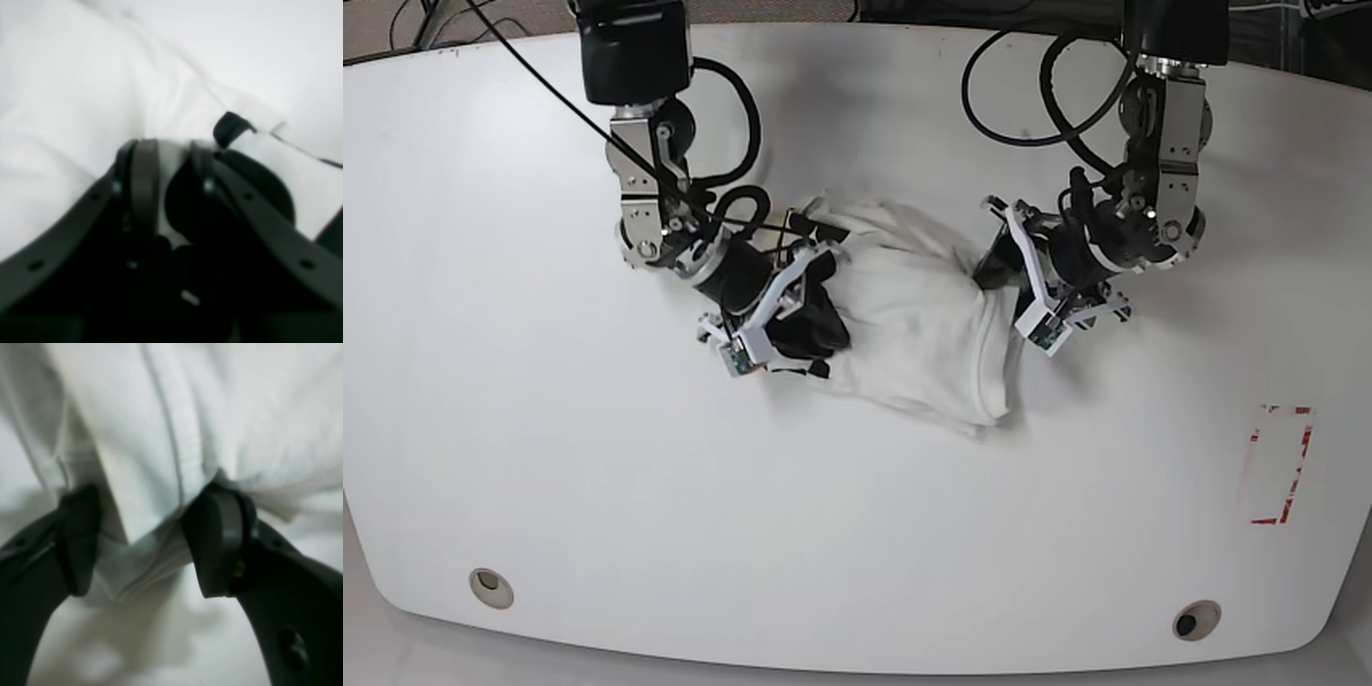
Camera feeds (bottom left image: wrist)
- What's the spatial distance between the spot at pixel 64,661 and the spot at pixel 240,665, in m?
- 0.084 meters
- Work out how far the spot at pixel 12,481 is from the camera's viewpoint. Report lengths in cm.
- 11.0 centimeters
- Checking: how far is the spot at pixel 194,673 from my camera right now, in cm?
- 12.3 centimeters
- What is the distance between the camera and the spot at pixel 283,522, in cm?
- 12.3 centimeters
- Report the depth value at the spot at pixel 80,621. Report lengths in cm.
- 11.7 centimeters
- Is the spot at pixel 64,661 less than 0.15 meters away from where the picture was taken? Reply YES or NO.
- YES
